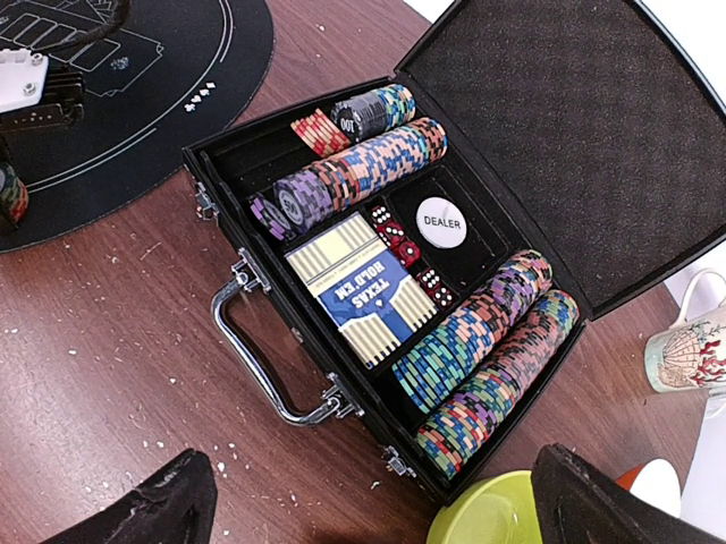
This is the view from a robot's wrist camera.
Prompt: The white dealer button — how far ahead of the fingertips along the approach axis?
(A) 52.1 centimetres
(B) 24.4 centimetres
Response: B

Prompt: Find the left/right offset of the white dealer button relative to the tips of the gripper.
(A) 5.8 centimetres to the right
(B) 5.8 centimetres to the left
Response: A

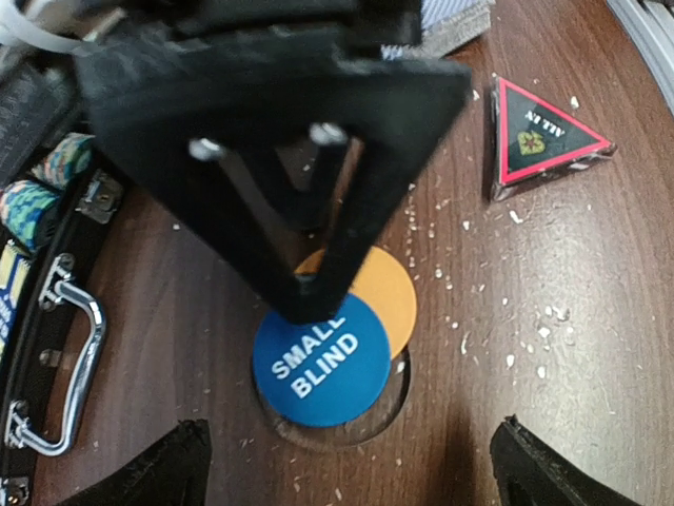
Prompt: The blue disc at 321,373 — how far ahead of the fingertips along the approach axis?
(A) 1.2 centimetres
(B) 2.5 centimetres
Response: B

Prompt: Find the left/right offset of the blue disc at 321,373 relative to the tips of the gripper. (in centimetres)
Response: 1.0 centimetres to the left

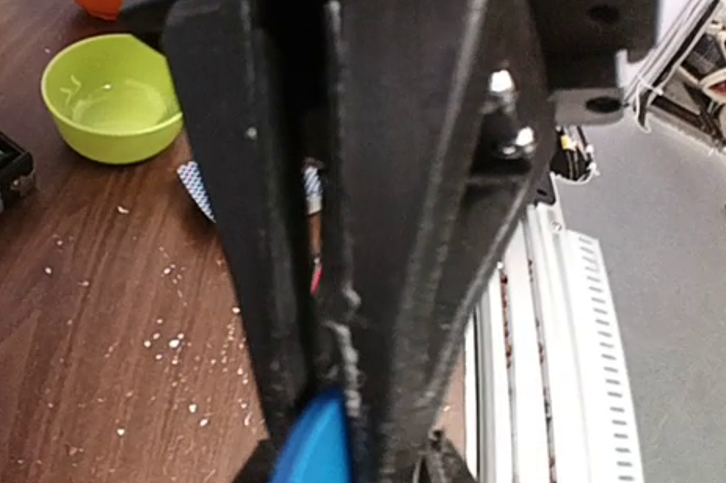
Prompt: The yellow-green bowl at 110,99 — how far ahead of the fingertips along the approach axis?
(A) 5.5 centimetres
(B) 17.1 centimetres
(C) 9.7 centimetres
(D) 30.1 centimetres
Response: D

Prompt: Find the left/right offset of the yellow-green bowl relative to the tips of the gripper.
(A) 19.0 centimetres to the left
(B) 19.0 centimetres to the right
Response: A

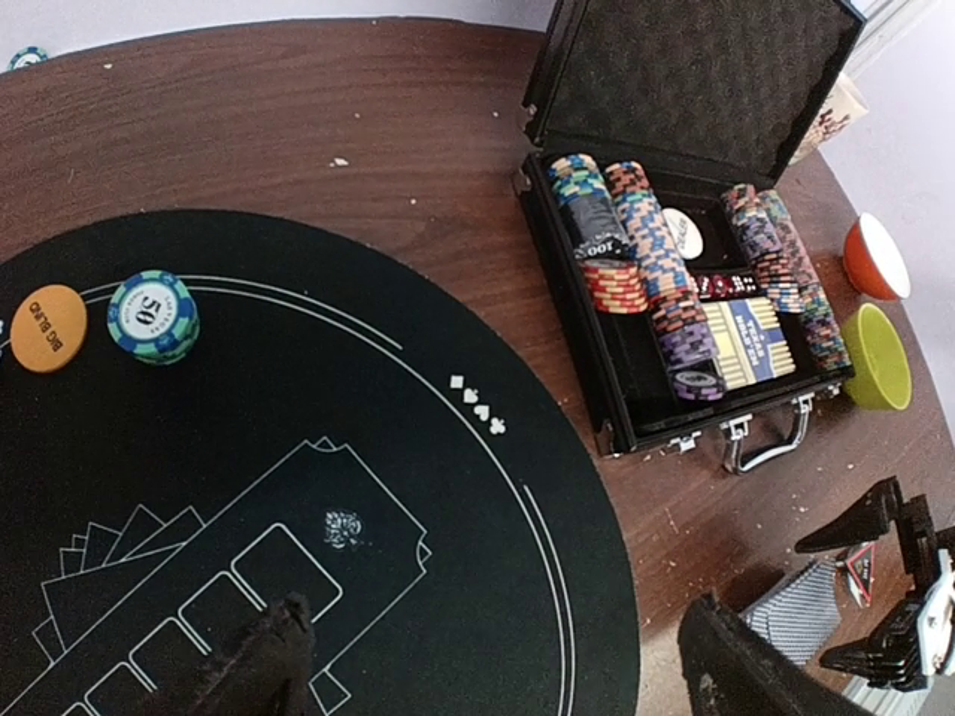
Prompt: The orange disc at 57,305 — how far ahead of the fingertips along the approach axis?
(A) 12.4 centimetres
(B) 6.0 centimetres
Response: A

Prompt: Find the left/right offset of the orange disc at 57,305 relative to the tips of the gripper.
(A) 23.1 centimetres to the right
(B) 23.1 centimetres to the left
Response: B

